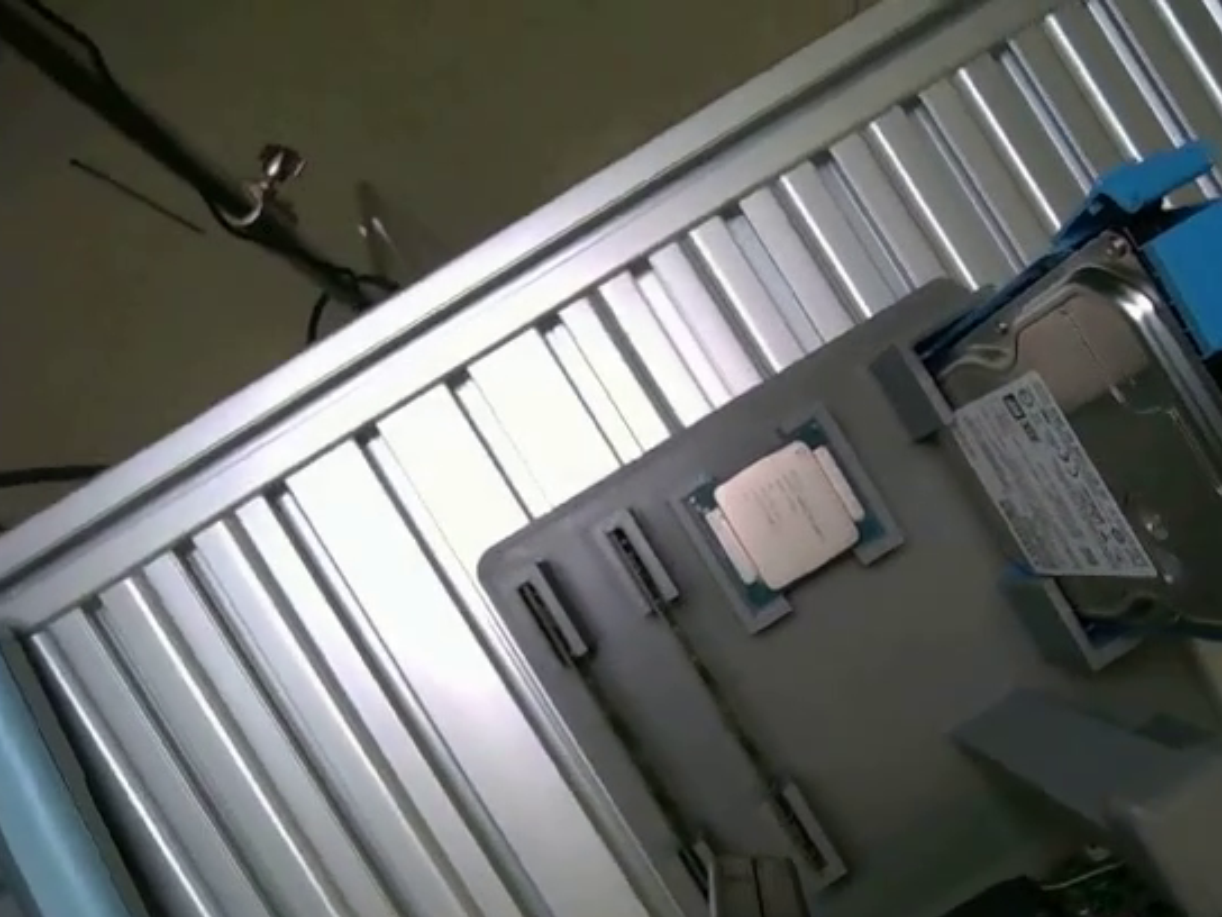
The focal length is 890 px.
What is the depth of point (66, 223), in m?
1.222
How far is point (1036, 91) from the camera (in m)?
0.338
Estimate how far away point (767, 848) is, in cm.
31.8
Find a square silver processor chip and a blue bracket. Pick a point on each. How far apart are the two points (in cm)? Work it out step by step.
Square silver processor chip: pixel (787, 513), depth ≈ 30.9 cm
Blue bracket: pixel (1220, 275), depth ≈ 17.0 cm
Offset across the image ≈ 8.0 cm
Depth offset = 30.9 − 17.0 = 13.9 cm
Total distance = √(offset across the image² + depth offset²) = √(8.0² + 13.9²) = 16.0 cm
